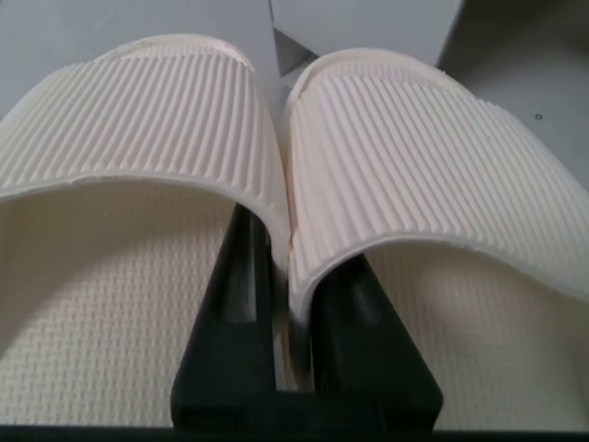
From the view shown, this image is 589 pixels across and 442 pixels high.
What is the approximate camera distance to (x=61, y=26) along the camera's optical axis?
817mm

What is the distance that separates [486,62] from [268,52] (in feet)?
1.277

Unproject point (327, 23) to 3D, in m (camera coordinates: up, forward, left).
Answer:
(0.249, 0.512, -0.039)

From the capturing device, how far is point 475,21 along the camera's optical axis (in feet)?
1.806

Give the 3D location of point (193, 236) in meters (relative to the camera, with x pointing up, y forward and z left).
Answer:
(-0.005, 0.130, 0.034)

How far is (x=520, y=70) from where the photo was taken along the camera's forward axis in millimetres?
524

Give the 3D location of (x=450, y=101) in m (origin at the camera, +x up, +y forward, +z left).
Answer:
(0.039, 0.138, -0.051)

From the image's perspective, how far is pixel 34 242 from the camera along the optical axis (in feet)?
0.382

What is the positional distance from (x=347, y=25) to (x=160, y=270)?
456 mm

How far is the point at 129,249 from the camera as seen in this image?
0.403 ft

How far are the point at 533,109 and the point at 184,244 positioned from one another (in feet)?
1.695

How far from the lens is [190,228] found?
13.1 centimetres

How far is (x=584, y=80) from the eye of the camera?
20.06 inches

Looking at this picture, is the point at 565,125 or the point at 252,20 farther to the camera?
the point at 252,20

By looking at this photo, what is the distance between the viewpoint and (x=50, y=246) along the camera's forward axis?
11.7 cm

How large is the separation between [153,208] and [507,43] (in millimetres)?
560

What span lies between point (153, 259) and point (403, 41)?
0.418 m

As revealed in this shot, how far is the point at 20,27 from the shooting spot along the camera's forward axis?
83.1 centimetres

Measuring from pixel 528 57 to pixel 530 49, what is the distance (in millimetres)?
11
